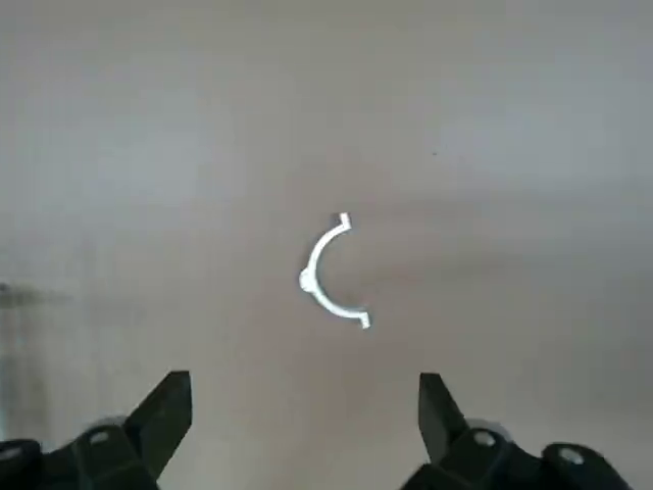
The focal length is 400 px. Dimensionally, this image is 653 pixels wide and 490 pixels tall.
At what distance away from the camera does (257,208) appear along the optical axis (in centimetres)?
49.4

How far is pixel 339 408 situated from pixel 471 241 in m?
0.286

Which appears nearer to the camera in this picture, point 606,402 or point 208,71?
point 208,71

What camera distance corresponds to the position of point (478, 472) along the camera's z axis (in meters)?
0.083

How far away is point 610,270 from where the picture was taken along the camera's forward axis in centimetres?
52.5

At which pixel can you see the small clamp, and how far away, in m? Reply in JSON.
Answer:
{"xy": [308, 279], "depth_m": 0.507}

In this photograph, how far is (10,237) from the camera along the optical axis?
48.5 centimetres

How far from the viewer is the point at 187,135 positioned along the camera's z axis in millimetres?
476

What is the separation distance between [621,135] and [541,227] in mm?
151

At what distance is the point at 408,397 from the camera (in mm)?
541

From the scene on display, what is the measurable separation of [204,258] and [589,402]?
0.566 metres

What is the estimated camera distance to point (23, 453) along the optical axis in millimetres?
91

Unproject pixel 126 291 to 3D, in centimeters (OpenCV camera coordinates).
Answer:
(-25.8, 5.2, 50.2)

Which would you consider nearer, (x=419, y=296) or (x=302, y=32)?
(x=302, y=32)

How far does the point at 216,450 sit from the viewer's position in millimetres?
541

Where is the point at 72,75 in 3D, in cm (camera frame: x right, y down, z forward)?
(-30.0, -20.6, 46.0)

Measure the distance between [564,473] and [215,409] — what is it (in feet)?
1.702
